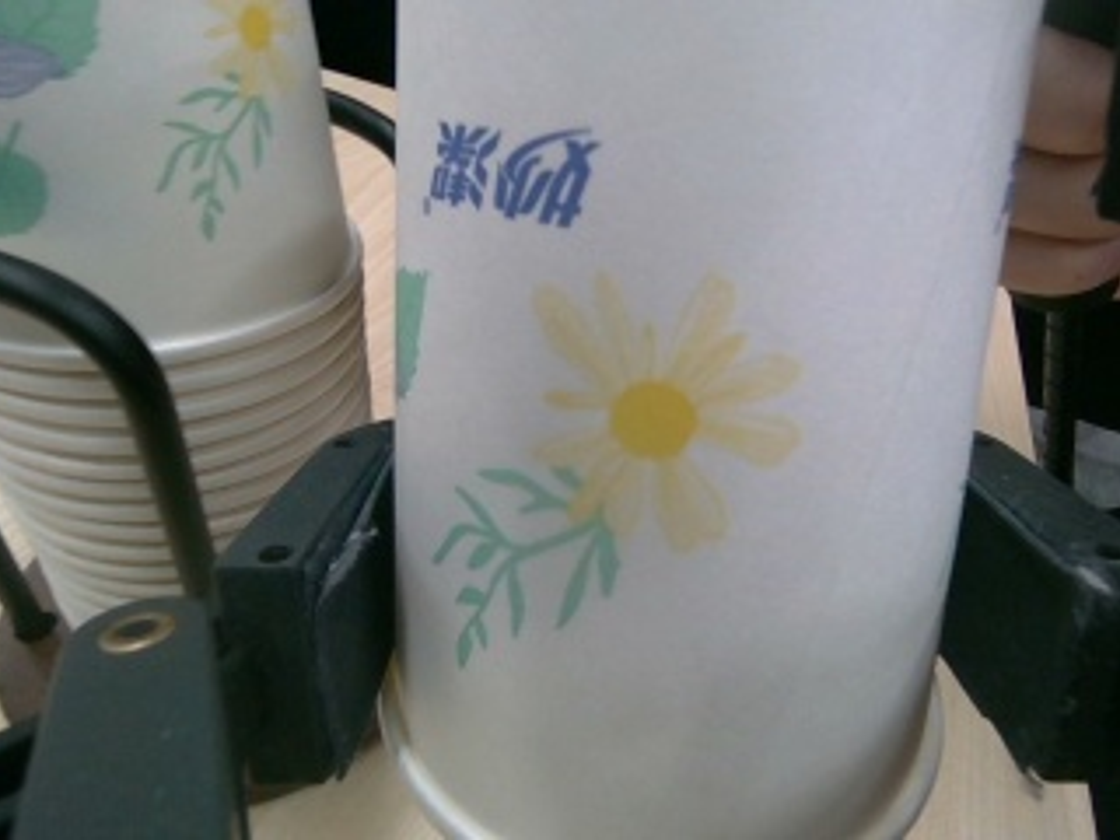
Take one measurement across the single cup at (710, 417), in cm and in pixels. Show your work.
Physical span ≈ 4.4 cm
Edge pixels: (401, 410), (971, 424)
Apparent span = √((971 − 401)² + (424 − 410)²) = 570 px
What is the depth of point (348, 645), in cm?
6.3
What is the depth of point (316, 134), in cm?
12.1
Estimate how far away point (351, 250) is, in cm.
14.1
